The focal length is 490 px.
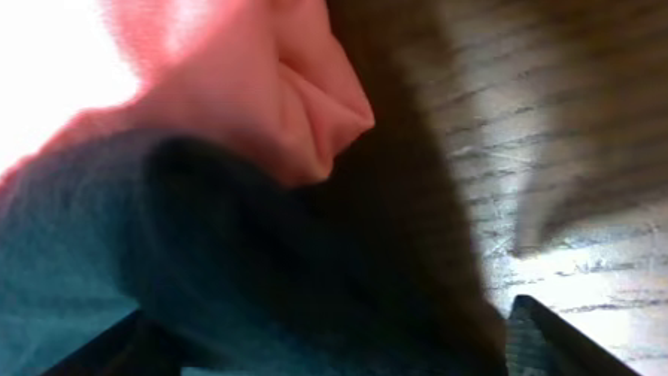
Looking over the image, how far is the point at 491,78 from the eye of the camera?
89 mm

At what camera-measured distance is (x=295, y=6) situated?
3.32 inches

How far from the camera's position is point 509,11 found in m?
0.082

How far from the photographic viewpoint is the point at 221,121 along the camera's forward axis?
0.084 meters

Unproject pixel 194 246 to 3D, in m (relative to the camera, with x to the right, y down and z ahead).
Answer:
(-0.023, 0.009, 0.080)

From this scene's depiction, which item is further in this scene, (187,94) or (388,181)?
(388,181)

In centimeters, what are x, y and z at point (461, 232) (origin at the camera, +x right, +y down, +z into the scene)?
(2.9, 1.0, 10.8)

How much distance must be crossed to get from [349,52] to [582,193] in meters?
0.054

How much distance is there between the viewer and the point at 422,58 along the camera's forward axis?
0.091 m

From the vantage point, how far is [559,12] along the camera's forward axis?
7.9 centimetres

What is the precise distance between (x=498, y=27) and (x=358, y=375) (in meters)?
0.071

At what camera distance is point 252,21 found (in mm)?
78

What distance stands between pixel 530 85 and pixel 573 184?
0.86 inches

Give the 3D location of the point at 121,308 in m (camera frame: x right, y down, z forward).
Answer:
(-0.041, 0.023, 0.097)

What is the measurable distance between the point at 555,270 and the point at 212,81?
0.264 feet

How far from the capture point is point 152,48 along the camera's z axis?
77 mm

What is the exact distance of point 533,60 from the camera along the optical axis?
84 mm

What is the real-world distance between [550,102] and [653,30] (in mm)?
19

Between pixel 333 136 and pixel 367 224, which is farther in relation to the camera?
pixel 367 224

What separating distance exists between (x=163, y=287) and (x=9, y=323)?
2.40 inches
